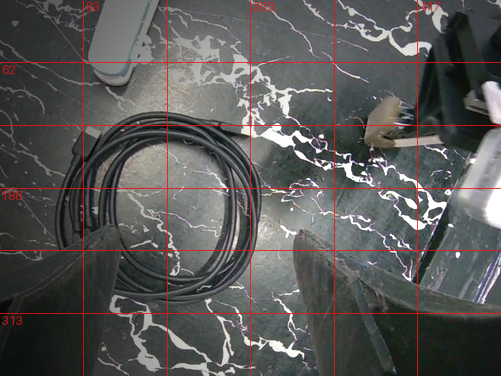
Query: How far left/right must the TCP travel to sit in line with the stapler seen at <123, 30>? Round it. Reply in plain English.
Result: Measured sideways from the fingers, the position of the stapler seen at <123, 30> is 6 centimetres left.
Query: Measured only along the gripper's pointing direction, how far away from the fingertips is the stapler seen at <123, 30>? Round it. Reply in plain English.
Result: In the pointing direction, the distance still to close between the jaws and the stapler seen at <123, 30> is 17 centimetres.
